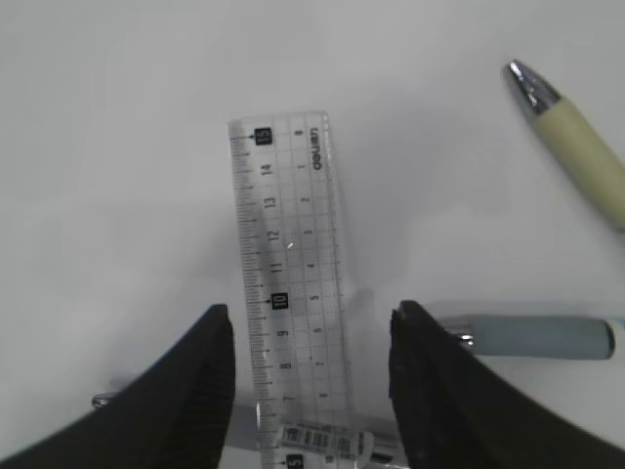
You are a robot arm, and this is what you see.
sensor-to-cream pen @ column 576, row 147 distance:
131 millimeters
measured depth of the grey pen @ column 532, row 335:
140 millimeters
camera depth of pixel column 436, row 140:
143 millimeters
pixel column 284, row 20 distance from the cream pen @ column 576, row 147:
89 millimeters
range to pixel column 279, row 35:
142 millimeters
